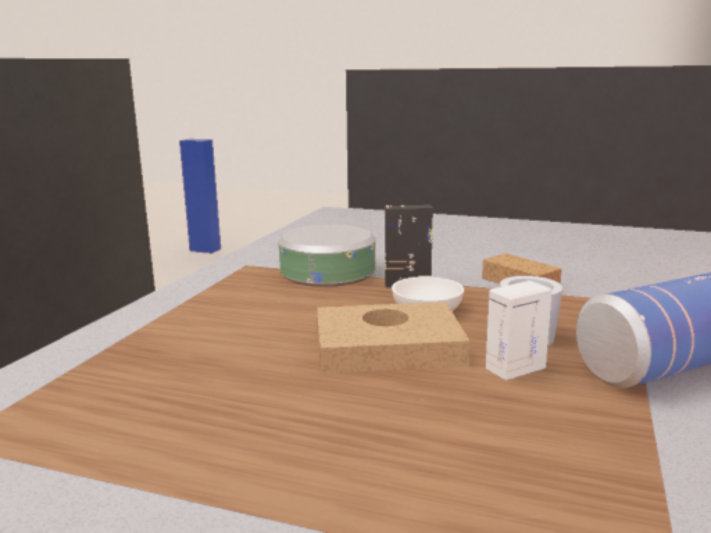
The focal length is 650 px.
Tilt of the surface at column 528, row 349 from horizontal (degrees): 90
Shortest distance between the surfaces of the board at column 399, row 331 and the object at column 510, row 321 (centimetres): 1.0
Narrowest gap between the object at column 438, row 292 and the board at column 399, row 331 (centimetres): 0.4
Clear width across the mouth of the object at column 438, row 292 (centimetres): 5.0
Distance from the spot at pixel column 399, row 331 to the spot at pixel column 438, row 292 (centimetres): 10.8
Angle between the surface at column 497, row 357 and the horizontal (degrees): 90
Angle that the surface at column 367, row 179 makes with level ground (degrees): 90
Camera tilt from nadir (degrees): 73
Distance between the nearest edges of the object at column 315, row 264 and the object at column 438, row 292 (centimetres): 5.3
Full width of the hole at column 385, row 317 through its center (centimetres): 3.1
